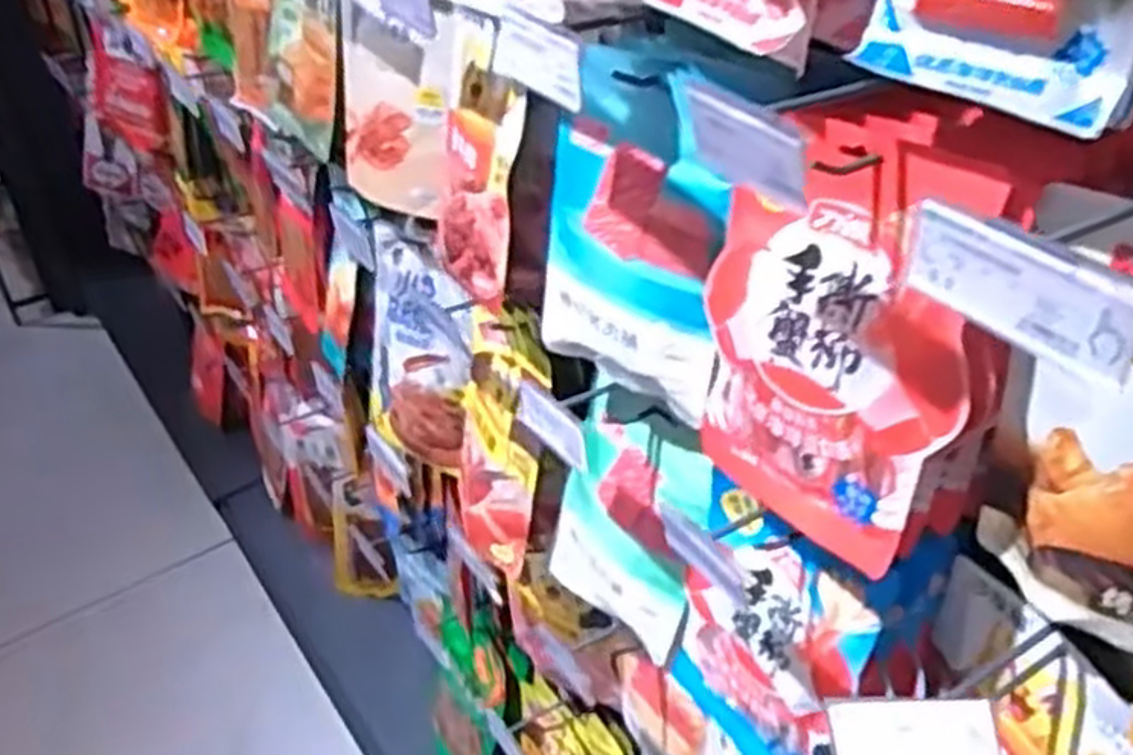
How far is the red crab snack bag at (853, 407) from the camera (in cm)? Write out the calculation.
Edge pixels: (845, 201), (845, 562)
Real size ~ 22.5 cm
Size in the image = 562 - 201 = 361 px
Focal length ~ 1050 px
Distance from the camera = focal length * real size / size in the image = 1050 * 22.5 / 361 = 65.4 cm
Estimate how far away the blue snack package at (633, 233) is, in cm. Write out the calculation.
Edge pixels: (652, 59), (621, 383)
Real size ~ 23.1 cm
Size in the image = sqrt((652 - 621)**2 + (383 - 59)**2) = 325 px
Distance from the camera = focal length * real size / size in the image = 1050 * 23.1 / 325 = 74.6 cm
